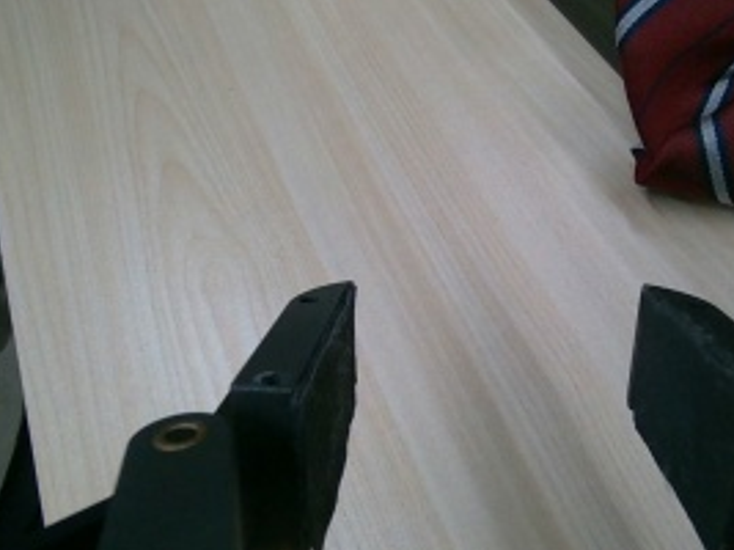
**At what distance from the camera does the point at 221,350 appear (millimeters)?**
198

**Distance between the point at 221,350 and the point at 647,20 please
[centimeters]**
16.0

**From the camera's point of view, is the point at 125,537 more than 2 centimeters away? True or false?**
true

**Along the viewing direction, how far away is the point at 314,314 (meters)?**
0.093

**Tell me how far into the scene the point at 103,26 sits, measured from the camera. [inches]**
11.1

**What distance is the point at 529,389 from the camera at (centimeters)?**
16.8

